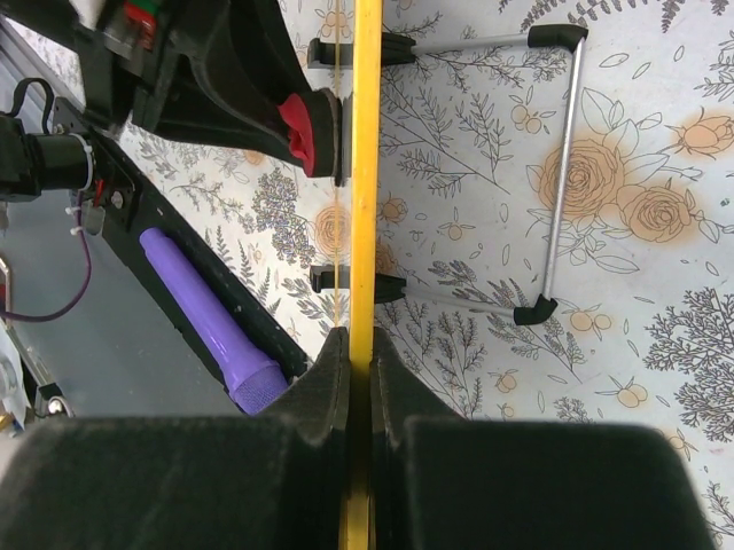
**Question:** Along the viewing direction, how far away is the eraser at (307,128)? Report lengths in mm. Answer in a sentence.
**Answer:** The distance from the camera to the eraser at (307,128) is 193 mm.

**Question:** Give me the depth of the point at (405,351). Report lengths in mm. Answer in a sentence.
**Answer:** Relative to the camera, the point at (405,351) sits at a depth of 324 mm.

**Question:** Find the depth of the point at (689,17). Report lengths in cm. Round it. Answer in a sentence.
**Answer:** The point at (689,17) appears at a camera distance of 20 cm.

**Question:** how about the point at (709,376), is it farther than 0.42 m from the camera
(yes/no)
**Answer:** no

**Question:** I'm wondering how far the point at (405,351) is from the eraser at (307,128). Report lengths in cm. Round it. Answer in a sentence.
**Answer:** The distance from the eraser at (307,128) to the point at (405,351) is 18 cm.

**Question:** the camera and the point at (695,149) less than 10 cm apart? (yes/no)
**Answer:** no

